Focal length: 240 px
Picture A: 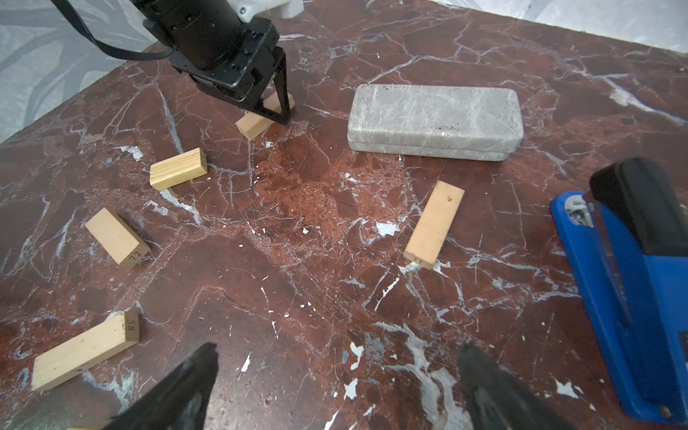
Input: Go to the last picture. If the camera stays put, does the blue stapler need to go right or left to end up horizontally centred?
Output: left
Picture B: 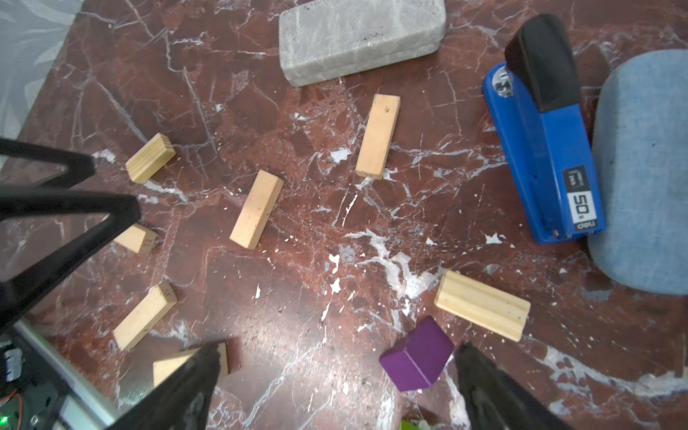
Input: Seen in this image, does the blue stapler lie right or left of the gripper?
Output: right
